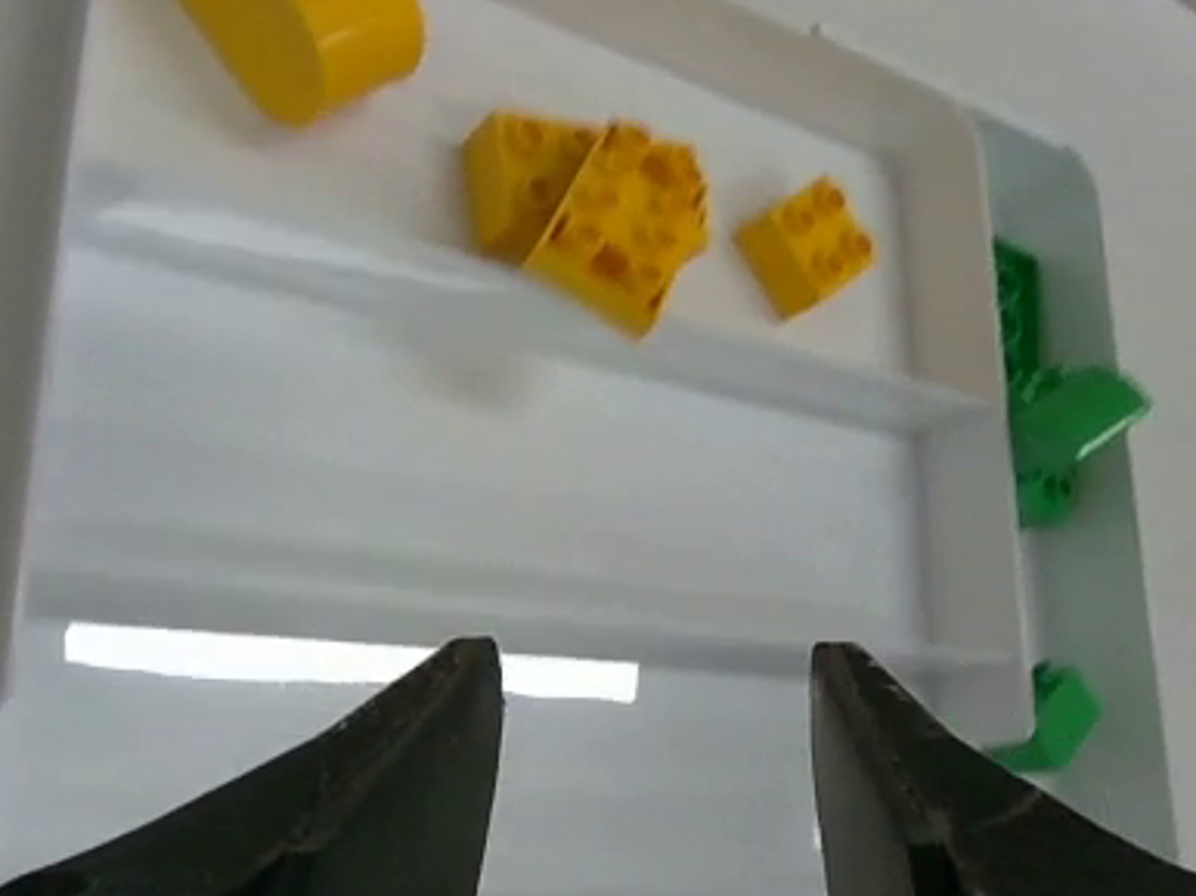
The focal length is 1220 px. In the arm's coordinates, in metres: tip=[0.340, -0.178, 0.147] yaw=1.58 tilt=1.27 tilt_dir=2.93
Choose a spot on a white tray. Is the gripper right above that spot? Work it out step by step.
White tray: at (500, 438)
Going straight down, the gripper lands at: (300, 779)
Offset right in the image ≈ 0.042 m
Offset up in the image ≈ 0.088 m
Image right, in the arm's axes = (cos(yaw), sin(yaw)) = (cos(1.58), sin(1.58)) = (-0.009, 1.000)
Image up, in the arm's axes = (-sin(yaw), cos(yaw)) = (-1.000, -0.009)
Move = offset right × image right + offset up × image up = 0.042 × (-0.009, 1.000) + 0.088 × (-1.000, -0.009) = (-0.088, 0.041) m
New position = tip + move = (0.340, -0.178) + (-0.088, 0.041) = (0.252, -0.137) m
Length of the move = √((-0.088)² + 0.041²) = 0.097 m
Lined up (within 0.02 m)? 0.097 ≥ 0.02, so no
